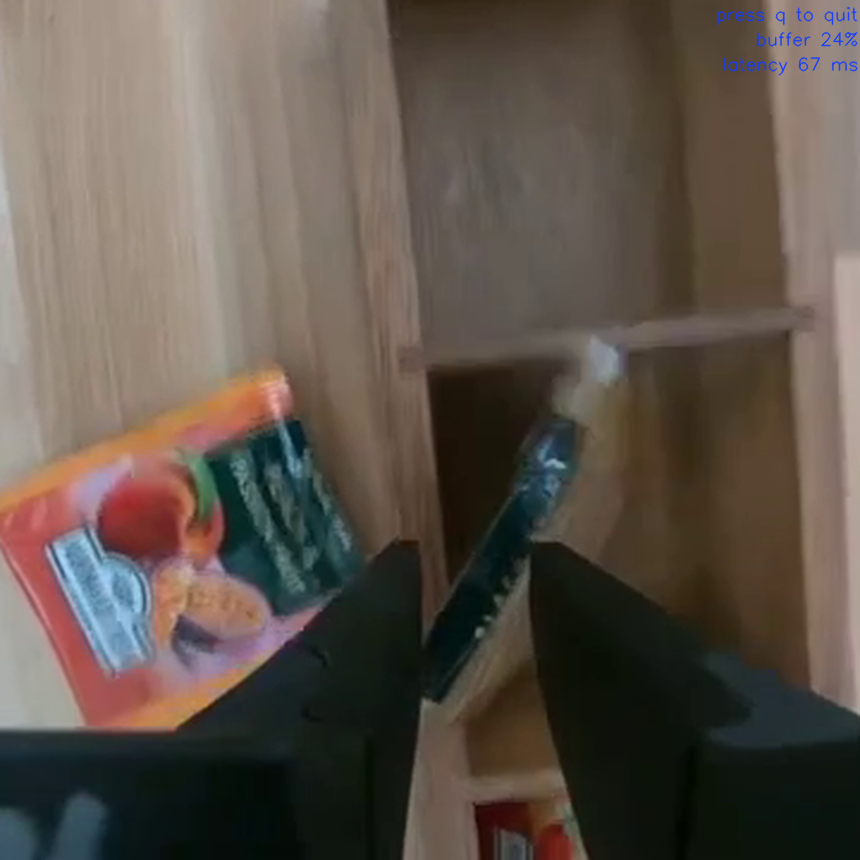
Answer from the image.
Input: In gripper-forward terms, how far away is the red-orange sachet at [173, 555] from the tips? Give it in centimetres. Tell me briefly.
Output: Estimated 5.6 centimeters.
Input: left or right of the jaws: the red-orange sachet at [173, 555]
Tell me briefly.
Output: Going by the photo, left.
